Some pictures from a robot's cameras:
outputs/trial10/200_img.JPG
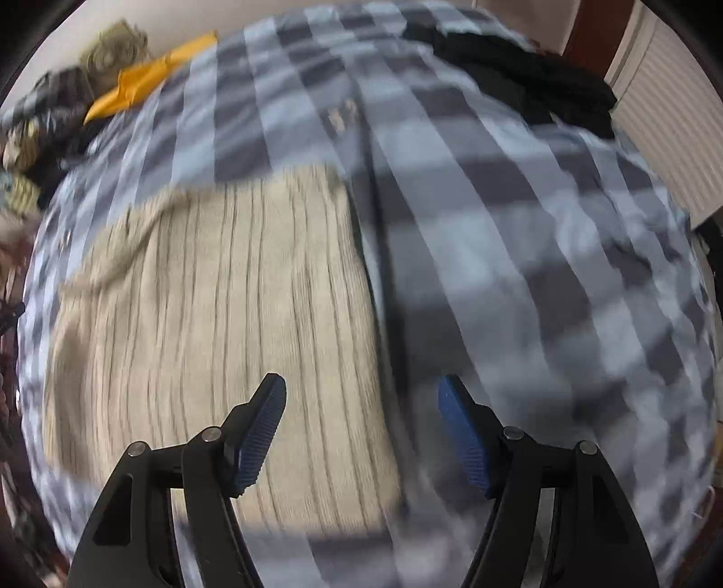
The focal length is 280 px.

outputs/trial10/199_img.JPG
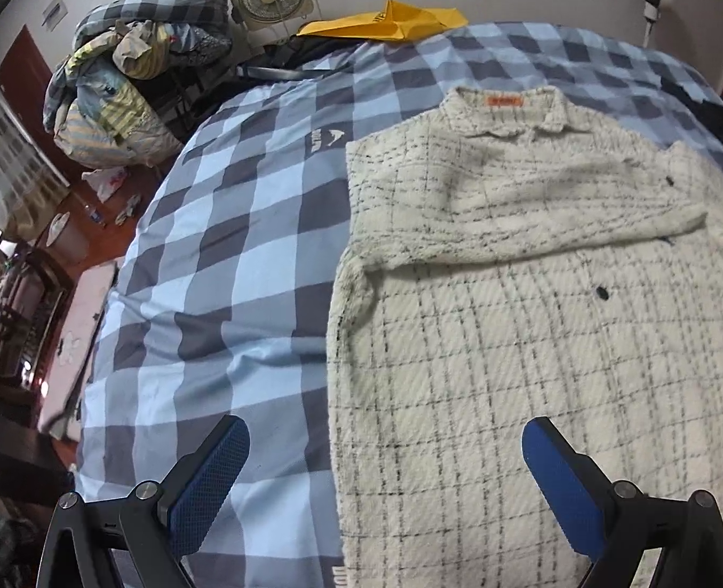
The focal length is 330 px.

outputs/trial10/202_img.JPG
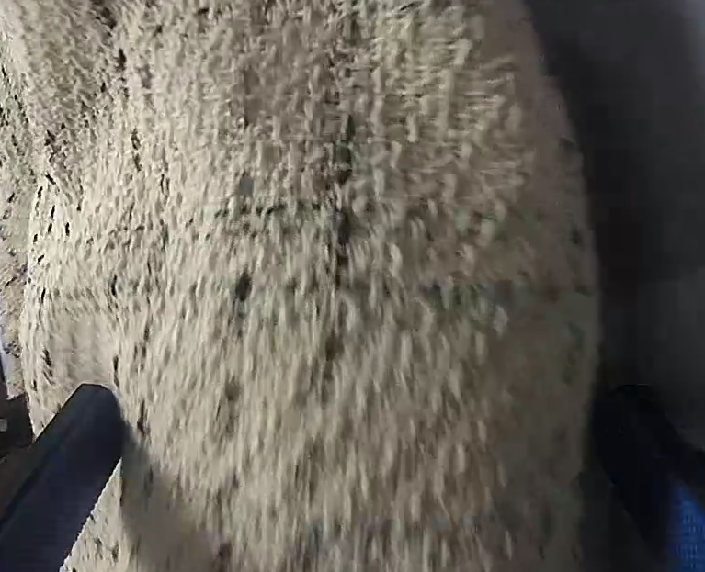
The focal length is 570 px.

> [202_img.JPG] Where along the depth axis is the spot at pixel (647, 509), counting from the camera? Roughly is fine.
Depth: 8 cm.
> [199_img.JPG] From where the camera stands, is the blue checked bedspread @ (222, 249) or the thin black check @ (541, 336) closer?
It's the thin black check.
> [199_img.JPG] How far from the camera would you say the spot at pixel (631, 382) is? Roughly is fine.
About 20 cm.
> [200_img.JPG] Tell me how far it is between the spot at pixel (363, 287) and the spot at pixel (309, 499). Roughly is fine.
About 16 cm.
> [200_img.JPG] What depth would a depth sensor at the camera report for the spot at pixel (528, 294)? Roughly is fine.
Depth: 19 cm.
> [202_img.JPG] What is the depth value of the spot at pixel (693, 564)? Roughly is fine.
I'd estimate 7 cm.
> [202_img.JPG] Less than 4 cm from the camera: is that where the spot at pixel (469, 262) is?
No
